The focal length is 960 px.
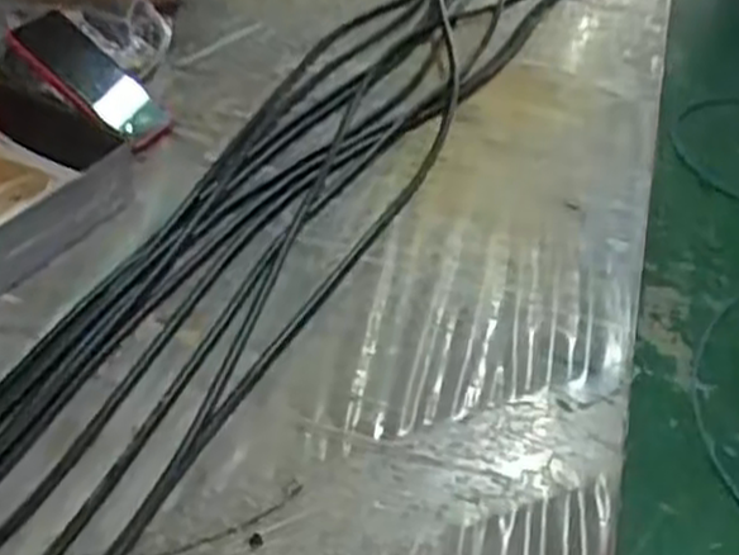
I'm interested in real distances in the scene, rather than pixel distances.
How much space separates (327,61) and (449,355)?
1.592 ft

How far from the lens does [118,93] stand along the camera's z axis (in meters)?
0.962

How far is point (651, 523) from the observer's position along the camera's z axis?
1.590 meters

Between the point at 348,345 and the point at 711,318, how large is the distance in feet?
4.907

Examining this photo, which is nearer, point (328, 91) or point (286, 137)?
point (286, 137)

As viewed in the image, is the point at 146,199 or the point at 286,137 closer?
the point at 146,199

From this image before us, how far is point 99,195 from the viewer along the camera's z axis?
827 mm

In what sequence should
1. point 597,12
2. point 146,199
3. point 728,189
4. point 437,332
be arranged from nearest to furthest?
1. point 437,332
2. point 146,199
3. point 597,12
4. point 728,189

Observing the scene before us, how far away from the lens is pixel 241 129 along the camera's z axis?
1.023 m

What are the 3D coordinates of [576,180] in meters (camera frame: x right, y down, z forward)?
(0.202, -0.094, 0.956)

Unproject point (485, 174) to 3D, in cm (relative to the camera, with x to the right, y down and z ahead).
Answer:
(11.3, -10.0, 95.2)

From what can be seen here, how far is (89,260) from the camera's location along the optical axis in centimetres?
81.5

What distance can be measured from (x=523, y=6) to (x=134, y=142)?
1.916 ft

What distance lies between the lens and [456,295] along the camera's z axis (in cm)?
81.9

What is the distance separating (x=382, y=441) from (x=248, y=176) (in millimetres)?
352

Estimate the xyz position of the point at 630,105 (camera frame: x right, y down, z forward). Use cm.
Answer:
(28.9, -18.9, 109.2)

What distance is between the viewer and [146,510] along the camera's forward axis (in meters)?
0.588

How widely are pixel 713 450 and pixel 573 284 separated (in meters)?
1.033

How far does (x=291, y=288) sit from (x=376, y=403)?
166 mm

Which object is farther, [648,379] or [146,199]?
[648,379]

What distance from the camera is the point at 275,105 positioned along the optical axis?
1057 millimetres

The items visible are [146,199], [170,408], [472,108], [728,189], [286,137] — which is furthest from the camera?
[728,189]

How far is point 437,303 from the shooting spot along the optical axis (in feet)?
2.651
